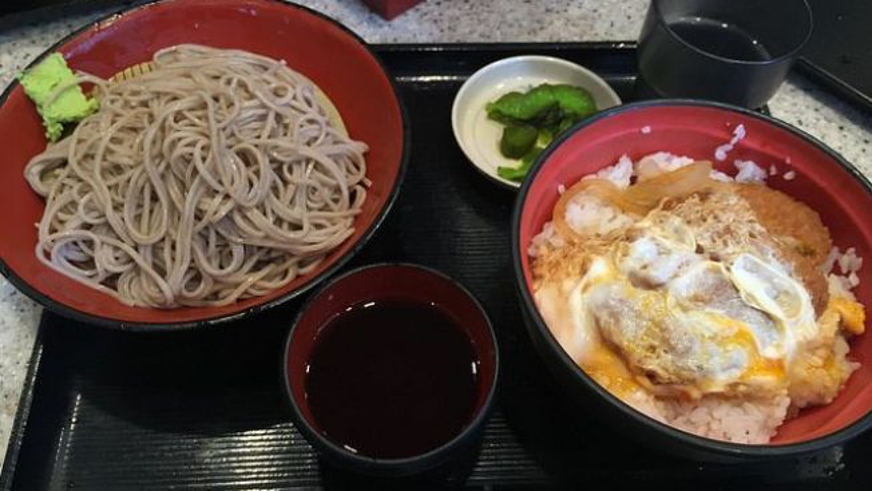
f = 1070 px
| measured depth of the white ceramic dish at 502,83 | 55.0 cm |
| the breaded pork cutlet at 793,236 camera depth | 45.0 cm |
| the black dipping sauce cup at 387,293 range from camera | 45.3 cm |
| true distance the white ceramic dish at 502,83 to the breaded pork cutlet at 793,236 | 17.3 cm |
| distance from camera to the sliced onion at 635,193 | 46.3 cm |
